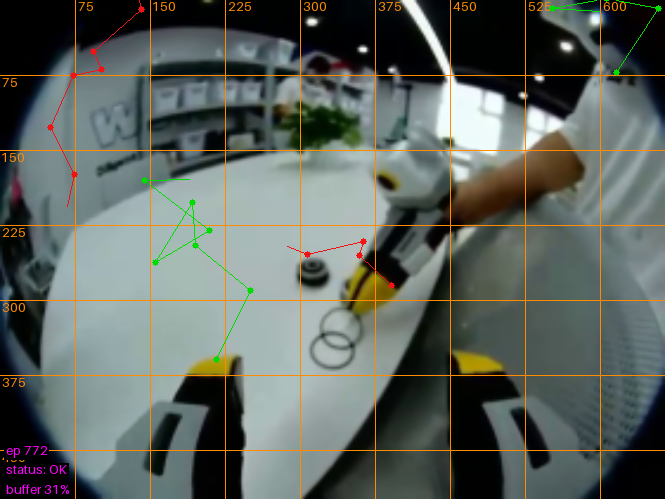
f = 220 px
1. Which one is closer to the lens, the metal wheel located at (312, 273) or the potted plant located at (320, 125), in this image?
the metal wheel
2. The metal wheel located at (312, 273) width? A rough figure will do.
0.04 m
